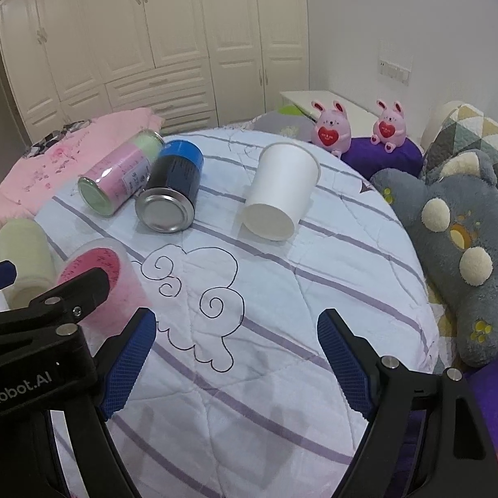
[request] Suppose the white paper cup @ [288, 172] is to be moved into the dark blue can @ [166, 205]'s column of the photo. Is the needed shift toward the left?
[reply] yes
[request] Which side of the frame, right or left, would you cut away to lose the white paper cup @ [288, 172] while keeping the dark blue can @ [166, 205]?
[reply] right
